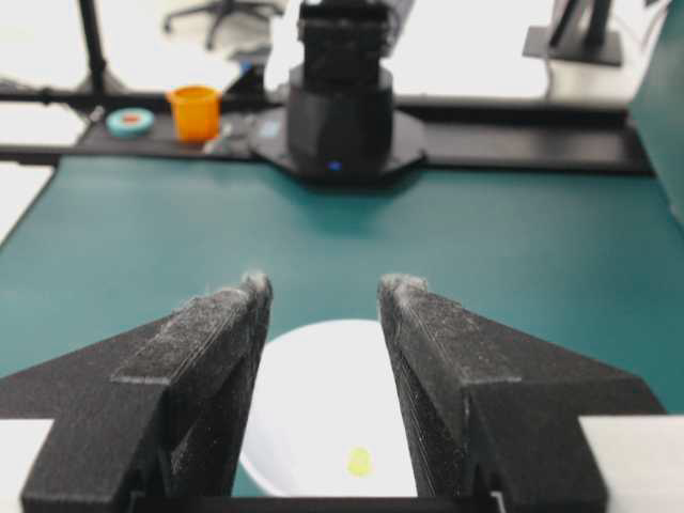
Give the pixel coordinates of an orange cup. Write 'null' for anything that's not in the picture. -> [192, 113]
